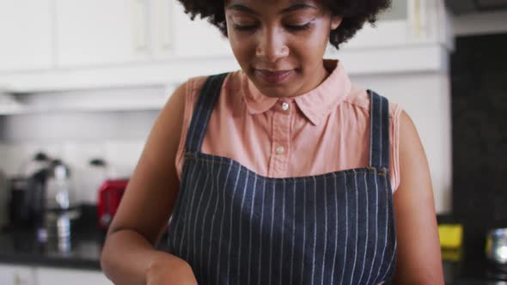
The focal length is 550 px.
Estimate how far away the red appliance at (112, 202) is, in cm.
218.0
